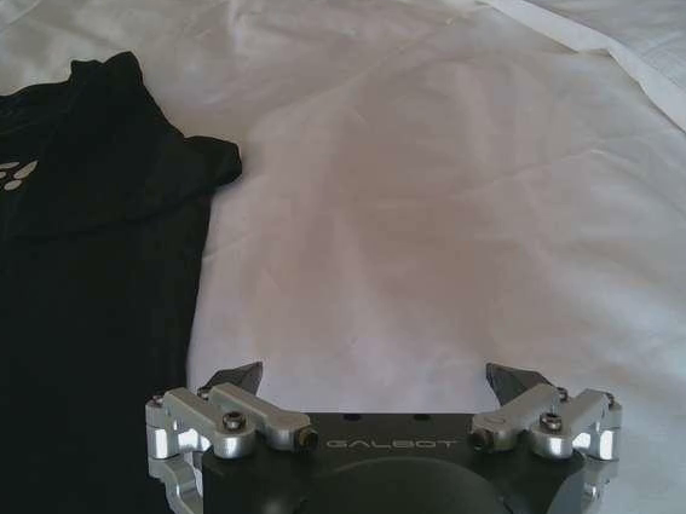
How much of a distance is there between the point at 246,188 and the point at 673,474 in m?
0.288

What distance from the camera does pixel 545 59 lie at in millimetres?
410

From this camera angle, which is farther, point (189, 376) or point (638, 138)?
point (638, 138)

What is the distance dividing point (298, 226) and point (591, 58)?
30.0cm

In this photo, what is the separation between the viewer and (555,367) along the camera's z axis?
0.218m

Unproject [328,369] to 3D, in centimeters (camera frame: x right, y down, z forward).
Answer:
(-0.7, 5.5, 23.3)

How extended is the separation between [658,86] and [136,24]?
2.361 ft

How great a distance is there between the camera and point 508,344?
0.749ft

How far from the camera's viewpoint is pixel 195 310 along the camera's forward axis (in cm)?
26.8

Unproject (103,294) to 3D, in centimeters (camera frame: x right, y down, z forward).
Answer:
(-14.5, 2.3, 28.8)

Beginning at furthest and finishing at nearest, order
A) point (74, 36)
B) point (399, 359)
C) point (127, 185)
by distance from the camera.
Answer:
point (74, 36)
point (127, 185)
point (399, 359)

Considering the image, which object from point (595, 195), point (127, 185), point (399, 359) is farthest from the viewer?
point (127, 185)

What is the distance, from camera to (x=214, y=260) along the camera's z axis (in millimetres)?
293

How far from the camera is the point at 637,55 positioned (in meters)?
0.332

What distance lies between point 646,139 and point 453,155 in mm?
128

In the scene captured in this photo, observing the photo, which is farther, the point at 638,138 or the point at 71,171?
the point at 71,171

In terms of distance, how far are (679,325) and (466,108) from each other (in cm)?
22.3

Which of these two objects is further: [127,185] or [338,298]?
[127,185]

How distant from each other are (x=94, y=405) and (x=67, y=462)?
28mm

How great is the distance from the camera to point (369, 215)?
0.297m

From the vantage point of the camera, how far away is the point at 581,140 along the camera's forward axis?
0.319 meters

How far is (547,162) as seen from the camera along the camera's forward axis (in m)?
0.310

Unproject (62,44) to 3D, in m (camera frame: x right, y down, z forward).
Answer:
(-0.420, -0.319, 0.716)
